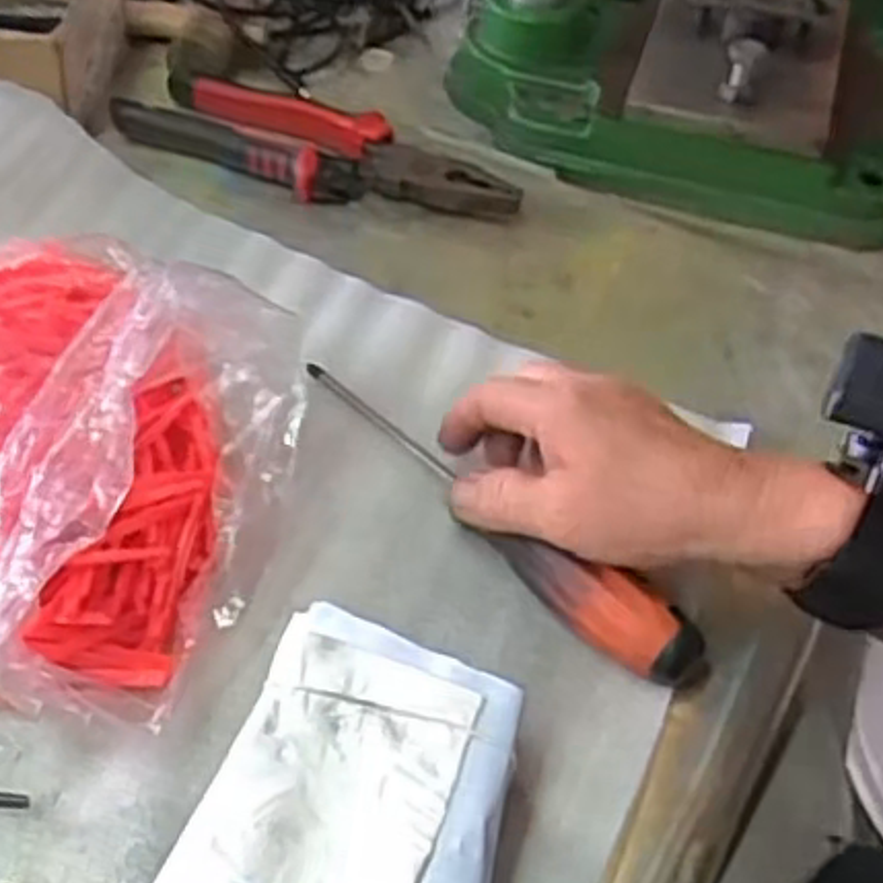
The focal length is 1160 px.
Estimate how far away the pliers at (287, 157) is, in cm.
62.7
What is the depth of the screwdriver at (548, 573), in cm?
46.7
